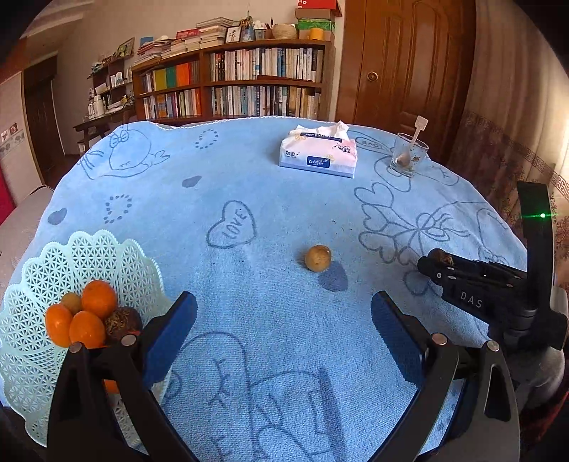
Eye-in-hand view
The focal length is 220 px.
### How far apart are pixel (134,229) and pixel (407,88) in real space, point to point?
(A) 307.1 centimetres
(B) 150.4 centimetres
B

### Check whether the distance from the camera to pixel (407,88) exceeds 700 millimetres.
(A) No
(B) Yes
B

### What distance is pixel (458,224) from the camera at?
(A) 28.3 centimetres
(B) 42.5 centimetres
A

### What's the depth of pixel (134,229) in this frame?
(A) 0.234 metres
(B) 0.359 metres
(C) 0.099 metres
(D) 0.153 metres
A

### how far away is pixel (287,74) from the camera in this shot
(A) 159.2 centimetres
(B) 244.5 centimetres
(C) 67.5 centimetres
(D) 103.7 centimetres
D

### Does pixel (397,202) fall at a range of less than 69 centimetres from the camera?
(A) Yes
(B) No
A

